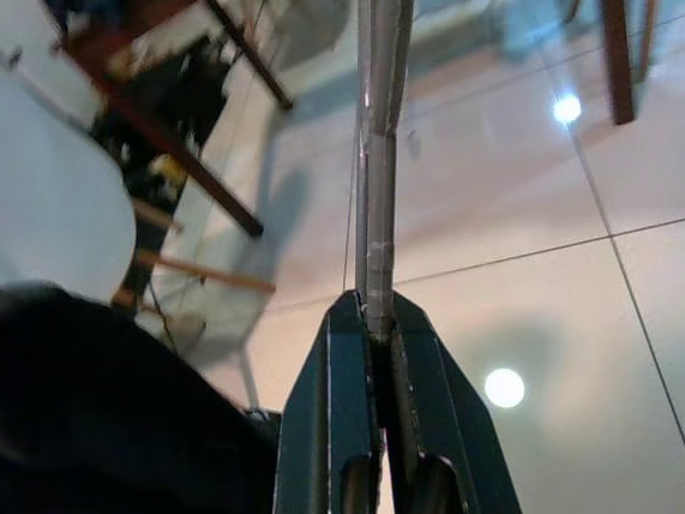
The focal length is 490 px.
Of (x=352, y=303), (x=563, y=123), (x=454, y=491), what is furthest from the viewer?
(x=563, y=123)

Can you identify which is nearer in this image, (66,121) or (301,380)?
(301,380)

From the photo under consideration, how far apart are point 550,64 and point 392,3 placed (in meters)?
1.34

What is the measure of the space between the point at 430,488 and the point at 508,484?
0.01 meters

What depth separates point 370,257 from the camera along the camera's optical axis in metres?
0.09

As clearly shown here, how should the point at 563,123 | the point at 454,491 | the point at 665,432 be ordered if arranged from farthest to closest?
the point at 563,123 → the point at 665,432 → the point at 454,491

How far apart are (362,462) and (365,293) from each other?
34mm

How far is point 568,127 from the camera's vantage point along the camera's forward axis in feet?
3.56

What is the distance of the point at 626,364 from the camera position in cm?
77.4

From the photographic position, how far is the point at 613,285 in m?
0.84

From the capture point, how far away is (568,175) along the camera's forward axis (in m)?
1.01

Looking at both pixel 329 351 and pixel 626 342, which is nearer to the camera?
pixel 329 351

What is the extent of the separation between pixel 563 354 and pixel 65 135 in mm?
909

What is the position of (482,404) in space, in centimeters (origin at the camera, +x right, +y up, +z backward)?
(2.2, -2.3, -7.7)

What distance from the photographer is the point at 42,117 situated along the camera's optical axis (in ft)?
2.51

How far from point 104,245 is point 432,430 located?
87.7 centimetres

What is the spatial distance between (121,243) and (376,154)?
2.893 ft

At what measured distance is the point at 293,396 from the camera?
0.08 m

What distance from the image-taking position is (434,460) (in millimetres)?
67

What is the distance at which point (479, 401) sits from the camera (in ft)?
0.25

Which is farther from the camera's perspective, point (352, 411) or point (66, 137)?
point (66, 137)

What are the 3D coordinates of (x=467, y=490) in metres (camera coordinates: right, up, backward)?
(0.016, -0.030, -0.064)

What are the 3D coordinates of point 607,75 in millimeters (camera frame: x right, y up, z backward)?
(516, 355, -946)
